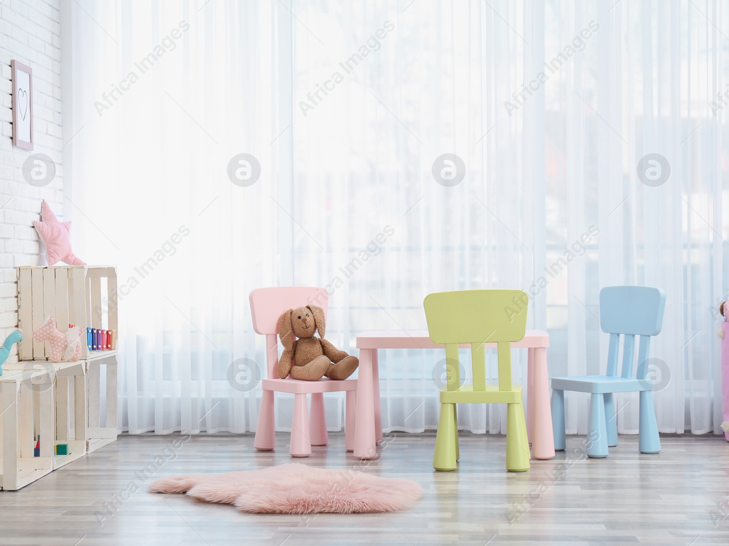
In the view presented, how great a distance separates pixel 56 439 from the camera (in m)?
3.36

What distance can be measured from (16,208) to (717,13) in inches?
136

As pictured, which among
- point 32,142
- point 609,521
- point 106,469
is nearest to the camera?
point 609,521

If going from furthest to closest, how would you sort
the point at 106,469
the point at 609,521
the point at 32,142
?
the point at 32,142 → the point at 106,469 → the point at 609,521

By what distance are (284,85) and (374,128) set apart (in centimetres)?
51

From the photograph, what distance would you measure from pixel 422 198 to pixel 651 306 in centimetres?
118

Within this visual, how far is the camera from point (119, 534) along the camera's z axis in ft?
7.08

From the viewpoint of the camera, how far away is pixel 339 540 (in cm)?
208

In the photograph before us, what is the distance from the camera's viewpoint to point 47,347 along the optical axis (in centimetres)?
332

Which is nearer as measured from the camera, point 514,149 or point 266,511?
point 266,511

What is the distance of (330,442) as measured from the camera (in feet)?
11.4

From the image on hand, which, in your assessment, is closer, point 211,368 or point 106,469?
point 106,469

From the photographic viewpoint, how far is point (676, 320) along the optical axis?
362 centimetres

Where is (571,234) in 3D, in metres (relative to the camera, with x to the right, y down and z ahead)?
(1.02, -0.19, 3.66)

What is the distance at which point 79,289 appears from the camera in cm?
338

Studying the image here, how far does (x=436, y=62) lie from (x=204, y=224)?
1.42 metres

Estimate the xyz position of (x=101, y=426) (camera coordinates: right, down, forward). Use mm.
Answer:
(-1321, 772, 3690)

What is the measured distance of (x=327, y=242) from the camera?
373 centimetres

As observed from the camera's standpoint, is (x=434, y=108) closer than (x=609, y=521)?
No

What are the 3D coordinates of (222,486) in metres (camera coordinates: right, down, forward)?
(-0.50, 0.74, 2.57)

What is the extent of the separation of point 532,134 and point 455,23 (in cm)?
67

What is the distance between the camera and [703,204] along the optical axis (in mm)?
3644

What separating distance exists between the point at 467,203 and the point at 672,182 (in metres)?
0.99
